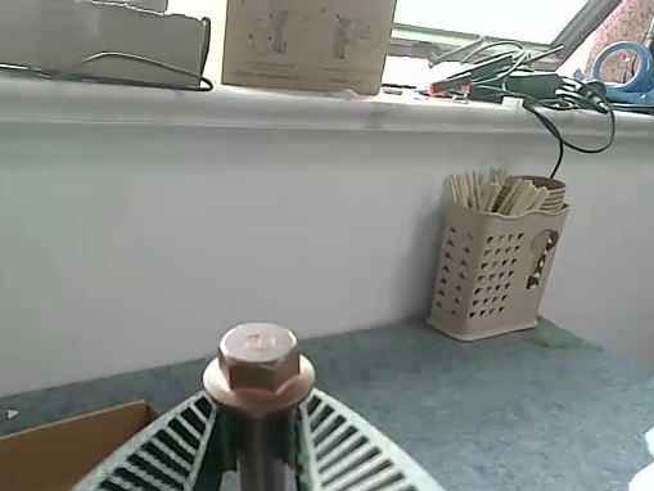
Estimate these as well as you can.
**what is distance of the perforated beige holder seen at (496, 256) to the camera**
approximately 659 mm

**Estimate the distance that separates the copper bolt seen at (260, 375) and the perforated beige holder seen at (496, 256).**
approximately 609 mm

**From this vantage point, how far off is the copper bolt seen at (260, 375)?**
approximately 113 mm

